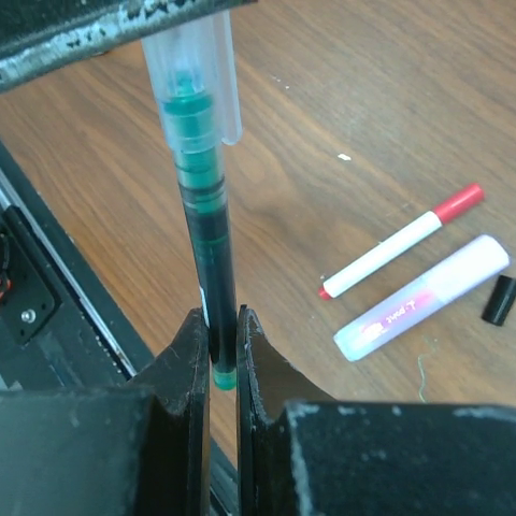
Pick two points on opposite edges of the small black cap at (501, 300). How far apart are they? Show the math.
True size: about 3.0 cm
Endpoints: (491, 324), (512, 278)
Apparent size = sqrt((512 - 491)^2 + (324 - 278)^2) = 51 px
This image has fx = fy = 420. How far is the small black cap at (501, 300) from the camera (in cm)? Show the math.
Distance from the camera = focal length * true size / apparent size = 420 * 3.0 / 51 = 24.7 cm
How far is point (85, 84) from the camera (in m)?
0.417
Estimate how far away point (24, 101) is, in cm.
45.4
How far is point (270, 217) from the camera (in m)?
0.330
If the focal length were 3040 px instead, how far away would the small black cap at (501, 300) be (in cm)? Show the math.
Distance from the camera = focal length * true size / apparent size = 3040 * 3.0 / 51 = 178.8 cm
